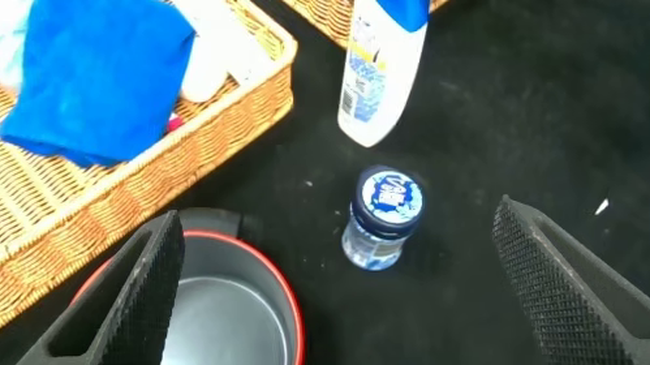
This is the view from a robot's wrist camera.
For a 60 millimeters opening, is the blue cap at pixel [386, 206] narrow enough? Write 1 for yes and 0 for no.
1
